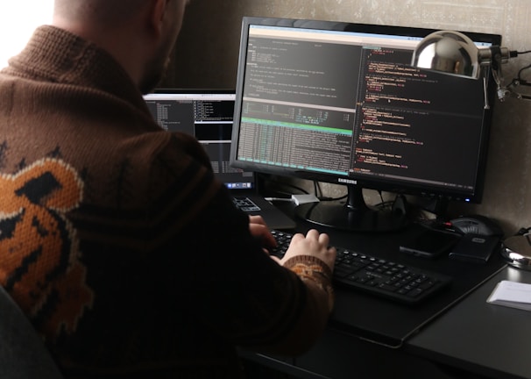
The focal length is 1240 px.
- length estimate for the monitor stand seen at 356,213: 0.23 m
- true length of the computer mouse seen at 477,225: 0.11 m
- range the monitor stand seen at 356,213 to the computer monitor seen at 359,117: 0.21 m
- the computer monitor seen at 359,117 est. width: 0.52 m
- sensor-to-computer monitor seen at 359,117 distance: 2.50 m
